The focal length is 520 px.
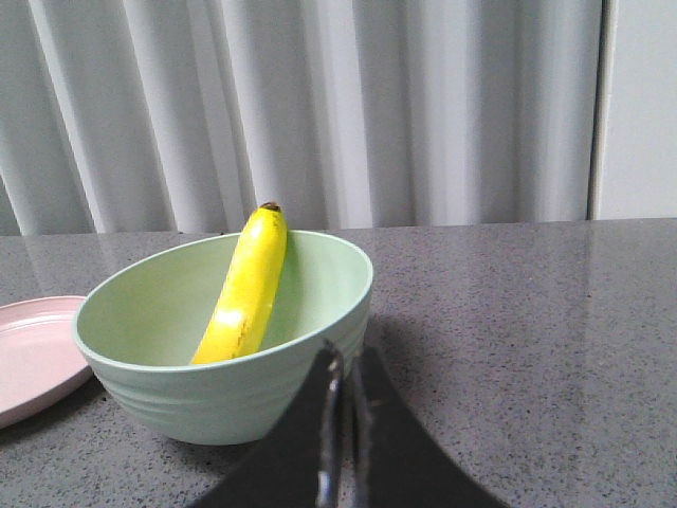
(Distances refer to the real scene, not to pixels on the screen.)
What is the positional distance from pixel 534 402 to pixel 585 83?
1.346ft

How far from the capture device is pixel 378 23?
2.050 ft

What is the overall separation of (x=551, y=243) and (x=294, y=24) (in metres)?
0.411

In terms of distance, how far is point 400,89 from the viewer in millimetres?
659

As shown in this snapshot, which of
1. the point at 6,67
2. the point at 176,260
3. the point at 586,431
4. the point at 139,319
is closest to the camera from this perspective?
the point at 586,431

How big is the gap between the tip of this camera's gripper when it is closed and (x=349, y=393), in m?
0.003

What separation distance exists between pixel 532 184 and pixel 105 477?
57.1 centimetres

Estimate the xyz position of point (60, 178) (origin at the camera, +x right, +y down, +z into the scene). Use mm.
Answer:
(-445, -102, 825)

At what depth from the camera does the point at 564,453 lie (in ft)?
1.027

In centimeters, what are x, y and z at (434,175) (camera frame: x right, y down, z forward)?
(12.2, -9.1, 69.2)

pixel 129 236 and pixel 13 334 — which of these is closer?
pixel 13 334

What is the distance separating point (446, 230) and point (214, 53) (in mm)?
382

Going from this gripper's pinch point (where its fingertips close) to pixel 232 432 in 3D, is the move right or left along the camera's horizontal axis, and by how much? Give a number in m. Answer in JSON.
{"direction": "left", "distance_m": 0.064}

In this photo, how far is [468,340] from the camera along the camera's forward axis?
0.435 m

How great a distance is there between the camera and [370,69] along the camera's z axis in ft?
2.103

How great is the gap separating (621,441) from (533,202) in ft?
1.353

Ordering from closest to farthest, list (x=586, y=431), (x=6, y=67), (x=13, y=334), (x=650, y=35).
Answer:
(x=586, y=431) → (x=13, y=334) → (x=650, y=35) → (x=6, y=67)

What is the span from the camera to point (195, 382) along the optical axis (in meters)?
0.269

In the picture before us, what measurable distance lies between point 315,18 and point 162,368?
509 millimetres

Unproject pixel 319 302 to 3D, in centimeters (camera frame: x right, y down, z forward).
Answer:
(-1.9, 4.9, 42.4)

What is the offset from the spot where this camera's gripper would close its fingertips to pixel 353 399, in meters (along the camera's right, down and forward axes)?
(0.001, -0.004, -0.024)

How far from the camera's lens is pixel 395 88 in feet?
2.158

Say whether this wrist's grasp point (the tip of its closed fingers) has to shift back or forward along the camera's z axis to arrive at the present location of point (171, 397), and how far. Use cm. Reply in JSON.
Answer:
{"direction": "forward", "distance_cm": 15.9}

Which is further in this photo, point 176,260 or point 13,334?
point 13,334

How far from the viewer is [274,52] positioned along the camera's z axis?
66.1 cm

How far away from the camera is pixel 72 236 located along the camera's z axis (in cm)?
81.9
